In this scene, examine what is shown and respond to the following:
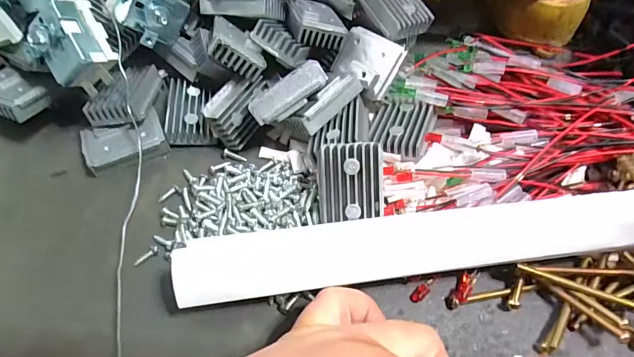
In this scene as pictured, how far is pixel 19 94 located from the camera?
231mm

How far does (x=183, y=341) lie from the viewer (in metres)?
0.190

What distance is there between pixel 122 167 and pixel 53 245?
0.178 feet

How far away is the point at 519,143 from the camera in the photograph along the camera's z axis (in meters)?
0.226

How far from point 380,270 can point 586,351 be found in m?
0.099

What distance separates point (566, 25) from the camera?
0.920 feet

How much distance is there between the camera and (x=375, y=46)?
9.53 inches

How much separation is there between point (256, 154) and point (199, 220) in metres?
0.054

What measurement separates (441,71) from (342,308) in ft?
0.563

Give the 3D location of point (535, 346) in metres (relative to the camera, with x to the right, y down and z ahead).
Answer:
(0.101, 0.077, 0.186)

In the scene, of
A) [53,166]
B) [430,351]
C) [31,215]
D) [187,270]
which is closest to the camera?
[430,351]

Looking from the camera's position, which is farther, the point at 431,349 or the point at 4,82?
the point at 4,82

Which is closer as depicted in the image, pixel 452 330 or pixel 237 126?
pixel 452 330

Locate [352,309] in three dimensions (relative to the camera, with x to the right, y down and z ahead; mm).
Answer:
(14, 54, 164)

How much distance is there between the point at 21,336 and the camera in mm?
189

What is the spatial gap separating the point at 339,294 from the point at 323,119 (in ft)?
0.341

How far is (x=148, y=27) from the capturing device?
0.231m

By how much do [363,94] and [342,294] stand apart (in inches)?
4.97

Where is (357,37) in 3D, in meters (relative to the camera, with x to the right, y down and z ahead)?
(0.025, -0.087, 0.251)

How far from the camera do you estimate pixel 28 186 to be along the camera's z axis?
0.233 meters

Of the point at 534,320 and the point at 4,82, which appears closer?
the point at 534,320

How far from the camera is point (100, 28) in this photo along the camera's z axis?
0.726 feet

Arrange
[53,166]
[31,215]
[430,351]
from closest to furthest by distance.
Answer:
[430,351] → [31,215] → [53,166]
